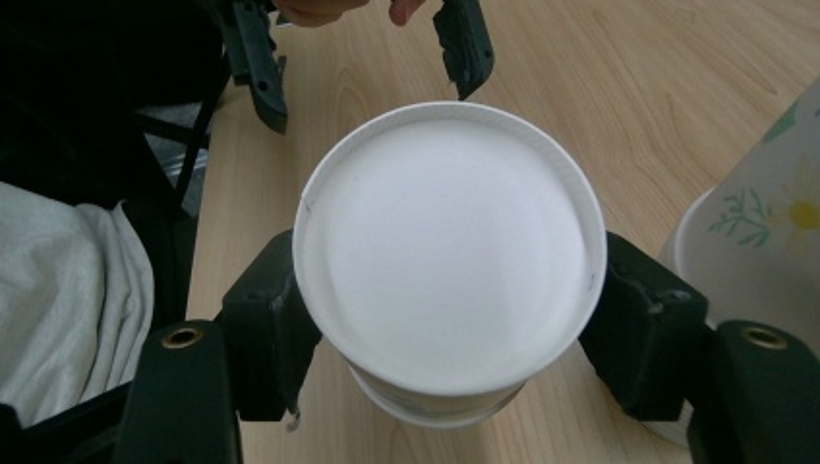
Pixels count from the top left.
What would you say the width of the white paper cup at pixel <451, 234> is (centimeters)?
5.5
